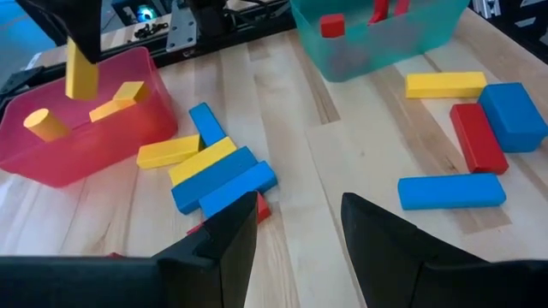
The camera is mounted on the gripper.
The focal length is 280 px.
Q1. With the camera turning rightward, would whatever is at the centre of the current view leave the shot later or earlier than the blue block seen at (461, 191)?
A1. earlier

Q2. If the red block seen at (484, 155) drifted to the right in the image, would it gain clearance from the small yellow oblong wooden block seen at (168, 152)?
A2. yes

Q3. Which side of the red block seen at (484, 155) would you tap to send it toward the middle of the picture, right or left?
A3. right

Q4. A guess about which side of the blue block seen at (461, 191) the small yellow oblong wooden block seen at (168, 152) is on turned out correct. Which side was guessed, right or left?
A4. left

